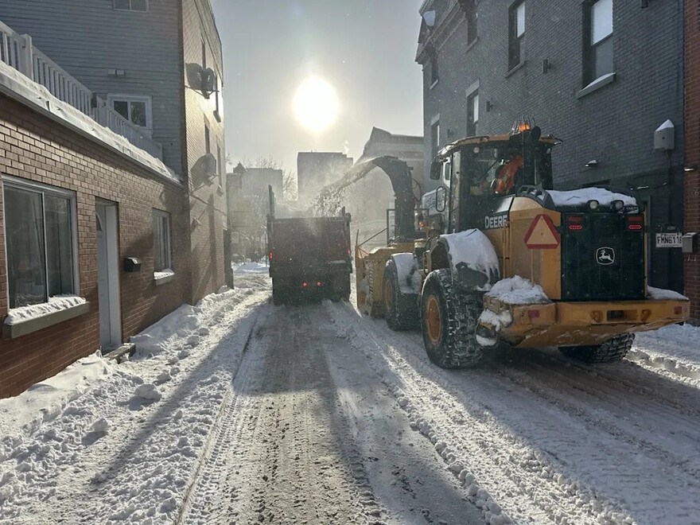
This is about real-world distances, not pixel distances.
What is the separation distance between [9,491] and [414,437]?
2762 mm

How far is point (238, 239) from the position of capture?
128 ft

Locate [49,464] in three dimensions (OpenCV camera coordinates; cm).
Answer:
(-215, 144, 320)

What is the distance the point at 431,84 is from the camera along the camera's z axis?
18.2m

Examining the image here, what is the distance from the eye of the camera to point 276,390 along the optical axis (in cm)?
486

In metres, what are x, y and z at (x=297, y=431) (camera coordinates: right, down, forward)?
(-0.45, 1.43, 3.79)

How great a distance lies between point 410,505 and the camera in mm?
2707

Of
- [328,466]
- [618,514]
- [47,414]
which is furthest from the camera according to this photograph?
[47,414]

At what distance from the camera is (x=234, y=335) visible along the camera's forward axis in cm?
780

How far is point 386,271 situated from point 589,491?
612 centimetres

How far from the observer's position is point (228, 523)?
8.38ft

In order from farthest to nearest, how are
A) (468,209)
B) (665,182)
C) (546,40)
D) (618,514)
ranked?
(546,40), (665,182), (468,209), (618,514)

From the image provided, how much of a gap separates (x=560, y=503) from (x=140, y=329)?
673 cm

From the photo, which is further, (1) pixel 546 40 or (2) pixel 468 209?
(1) pixel 546 40

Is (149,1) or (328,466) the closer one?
(328,466)

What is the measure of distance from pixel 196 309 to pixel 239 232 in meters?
27.3

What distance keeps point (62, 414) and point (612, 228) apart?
5.44m

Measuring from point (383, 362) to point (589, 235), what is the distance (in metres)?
2.84

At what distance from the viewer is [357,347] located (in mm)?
6824

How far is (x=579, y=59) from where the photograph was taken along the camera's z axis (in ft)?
31.4

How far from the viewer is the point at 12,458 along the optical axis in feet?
10.4

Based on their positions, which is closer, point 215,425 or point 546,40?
point 215,425

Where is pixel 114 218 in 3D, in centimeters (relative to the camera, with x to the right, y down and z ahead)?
(-348, -65, 664)
